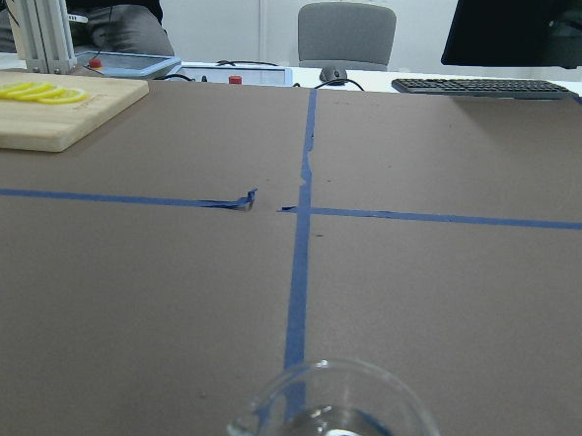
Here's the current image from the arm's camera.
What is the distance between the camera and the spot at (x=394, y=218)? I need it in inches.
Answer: 14.1
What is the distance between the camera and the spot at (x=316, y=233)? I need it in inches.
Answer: 13.2
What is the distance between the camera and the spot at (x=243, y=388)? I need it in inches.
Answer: 8.3
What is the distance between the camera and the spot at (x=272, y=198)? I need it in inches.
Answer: 14.9
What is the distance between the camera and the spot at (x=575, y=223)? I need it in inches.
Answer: 14.4
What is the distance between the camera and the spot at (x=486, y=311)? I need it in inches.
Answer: 10.5
